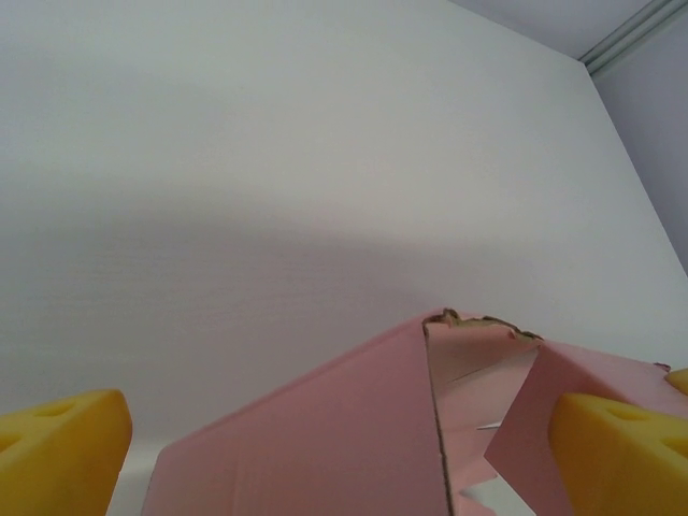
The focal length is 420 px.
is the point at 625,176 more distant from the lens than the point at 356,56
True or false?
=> True.
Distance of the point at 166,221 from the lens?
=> 24.2 cm.
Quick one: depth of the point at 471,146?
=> 43.8 cm.
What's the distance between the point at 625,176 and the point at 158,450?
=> 69.7 cm.
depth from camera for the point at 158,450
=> 19.7 cm.
